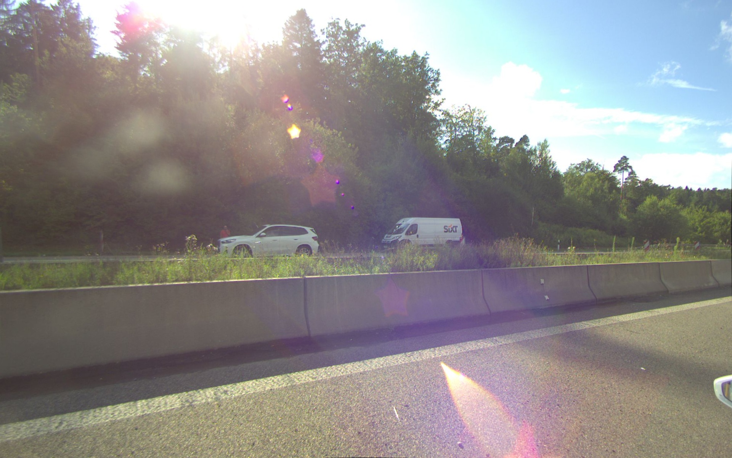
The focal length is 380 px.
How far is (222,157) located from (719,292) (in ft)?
76.9

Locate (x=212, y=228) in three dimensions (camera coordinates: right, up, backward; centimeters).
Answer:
(-1033, 18, -2475)

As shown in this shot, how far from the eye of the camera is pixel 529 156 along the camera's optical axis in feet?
236

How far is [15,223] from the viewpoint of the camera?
2037 centimetres

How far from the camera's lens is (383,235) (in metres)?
26.0

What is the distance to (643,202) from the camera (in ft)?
188

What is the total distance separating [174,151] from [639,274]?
2552 centimetres

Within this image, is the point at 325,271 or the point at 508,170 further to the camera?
the point at 508,170

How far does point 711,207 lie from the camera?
221 ft

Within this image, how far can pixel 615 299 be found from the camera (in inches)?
360

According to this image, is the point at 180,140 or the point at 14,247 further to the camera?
the point at 180,140

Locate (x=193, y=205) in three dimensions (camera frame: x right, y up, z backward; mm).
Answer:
(-10984, 1567, -23459)

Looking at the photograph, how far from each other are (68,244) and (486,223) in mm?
34207

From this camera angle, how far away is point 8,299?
12.2ft

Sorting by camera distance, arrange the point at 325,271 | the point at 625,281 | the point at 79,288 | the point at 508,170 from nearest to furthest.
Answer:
1. the point at 79,288
2. the point at 325,271
3. the point at 625,281
4. the point at 508,170

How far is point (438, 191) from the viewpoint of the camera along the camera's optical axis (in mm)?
34581

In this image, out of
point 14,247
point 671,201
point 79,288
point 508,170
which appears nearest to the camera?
point 79,288

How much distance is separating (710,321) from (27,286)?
9.97 m

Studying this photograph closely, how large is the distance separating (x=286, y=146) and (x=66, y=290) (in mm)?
23356

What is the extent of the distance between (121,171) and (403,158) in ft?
72.3

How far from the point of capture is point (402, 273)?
6171mm

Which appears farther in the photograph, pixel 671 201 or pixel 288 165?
pixel 671 201

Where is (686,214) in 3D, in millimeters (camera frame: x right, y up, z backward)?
(58958, 3149, -69733)
